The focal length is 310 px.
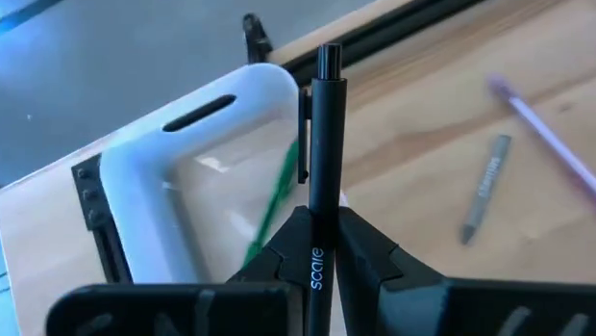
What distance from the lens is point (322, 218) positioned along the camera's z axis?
0.315ft

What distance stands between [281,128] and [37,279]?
27.1 cm

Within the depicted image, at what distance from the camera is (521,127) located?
0.792 ft

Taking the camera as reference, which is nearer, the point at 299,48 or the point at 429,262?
the point at 429,262

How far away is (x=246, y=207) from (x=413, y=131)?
0.153 meters

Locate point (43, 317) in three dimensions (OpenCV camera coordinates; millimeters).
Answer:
(-234, 137, 282)

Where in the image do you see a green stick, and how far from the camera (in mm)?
(275, 200), 264 mm

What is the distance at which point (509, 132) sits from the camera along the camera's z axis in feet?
0.795

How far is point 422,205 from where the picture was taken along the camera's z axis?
243 mm

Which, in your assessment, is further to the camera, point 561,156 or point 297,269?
point 561,156

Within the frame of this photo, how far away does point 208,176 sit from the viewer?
0.910ft

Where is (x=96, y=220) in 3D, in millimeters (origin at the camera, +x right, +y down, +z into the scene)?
(-183, 48, 280)

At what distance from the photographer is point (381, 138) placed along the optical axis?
0.257 meters

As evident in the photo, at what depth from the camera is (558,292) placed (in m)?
0.036

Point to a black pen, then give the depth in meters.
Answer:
(318,157), 0.092 meters

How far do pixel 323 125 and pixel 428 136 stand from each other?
0.190 metres

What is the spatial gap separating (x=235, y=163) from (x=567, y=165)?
261mm

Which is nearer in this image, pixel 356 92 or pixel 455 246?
pixel 455 246

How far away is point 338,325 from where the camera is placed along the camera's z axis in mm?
238

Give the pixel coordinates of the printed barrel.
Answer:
(317,268)
